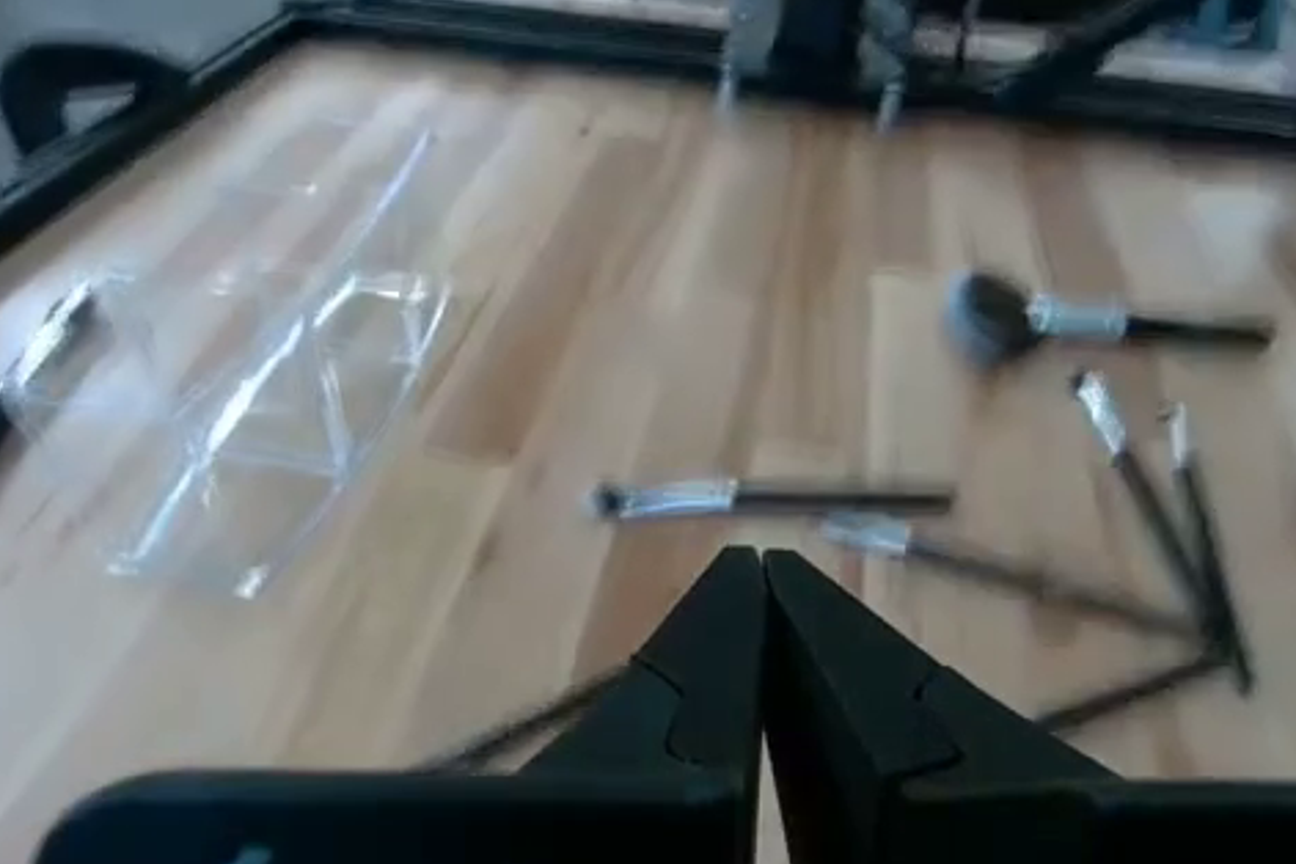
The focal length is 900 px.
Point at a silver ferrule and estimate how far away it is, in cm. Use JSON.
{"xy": [865, 532], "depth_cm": 31.9}
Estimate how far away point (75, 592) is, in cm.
28.3
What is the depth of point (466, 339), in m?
0.391
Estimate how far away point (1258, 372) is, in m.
0.403
